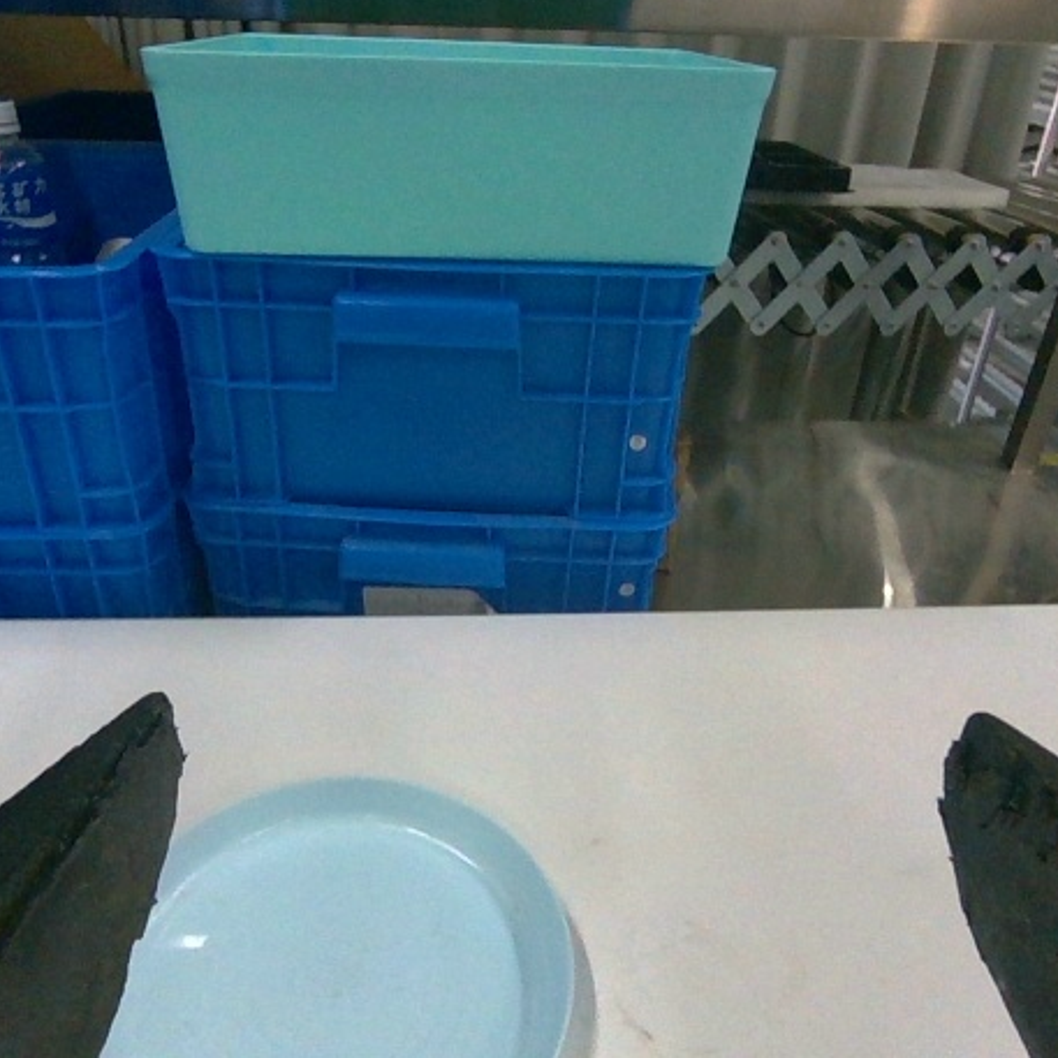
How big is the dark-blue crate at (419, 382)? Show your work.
Real span ≈ 29.2 cm
Edge pixels: (187, 370), (679, 396)
Span in the image = √((679 - 187)² + (396 - 370)²) = 493 px
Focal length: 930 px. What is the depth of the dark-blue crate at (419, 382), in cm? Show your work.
Distance = focal length × real span / span in the image = 930 × 29.2 / 493 = 55.1 cm
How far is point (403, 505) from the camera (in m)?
0.591
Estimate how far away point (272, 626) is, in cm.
56.3
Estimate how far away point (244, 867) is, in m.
0.407
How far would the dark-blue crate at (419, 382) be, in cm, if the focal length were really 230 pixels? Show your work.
Distance = focal length × real span / span in the image = 230 × 29.2 / 493 = 13.6 cm
